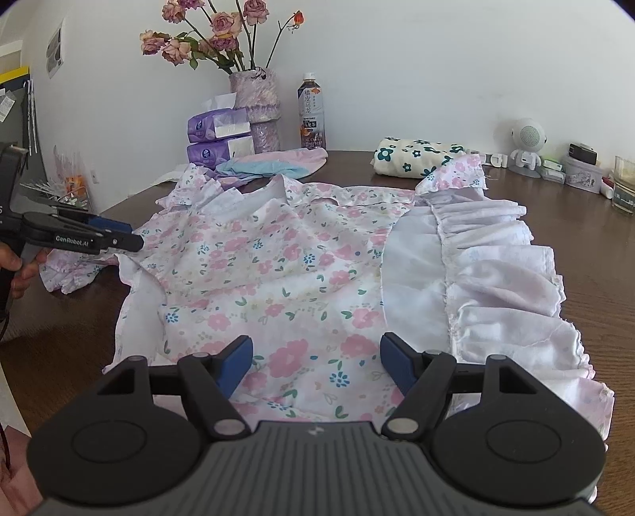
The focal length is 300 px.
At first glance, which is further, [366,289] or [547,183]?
[547,183]

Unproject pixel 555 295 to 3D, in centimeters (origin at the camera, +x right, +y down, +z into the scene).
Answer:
(16.2, 1.9, 15.3)

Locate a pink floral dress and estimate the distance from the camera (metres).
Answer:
(278,278), 0.230 metres

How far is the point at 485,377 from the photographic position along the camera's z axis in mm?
72

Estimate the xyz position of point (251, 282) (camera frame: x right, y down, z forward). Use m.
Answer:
(-0.052, 0.011, 0.232)

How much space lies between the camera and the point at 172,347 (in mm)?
164

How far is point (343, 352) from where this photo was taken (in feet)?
0.519

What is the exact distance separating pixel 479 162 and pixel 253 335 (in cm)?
35.5

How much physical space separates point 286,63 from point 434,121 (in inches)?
16.63

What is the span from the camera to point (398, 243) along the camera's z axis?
26.0cm

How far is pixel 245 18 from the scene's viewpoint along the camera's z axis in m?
0.492

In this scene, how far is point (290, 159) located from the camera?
1.946ft

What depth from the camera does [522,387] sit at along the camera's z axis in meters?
0.066

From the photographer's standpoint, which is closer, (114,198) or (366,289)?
(366,289)

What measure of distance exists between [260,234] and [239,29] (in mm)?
570

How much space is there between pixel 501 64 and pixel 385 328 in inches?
27.63

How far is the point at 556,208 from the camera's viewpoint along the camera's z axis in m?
0.348
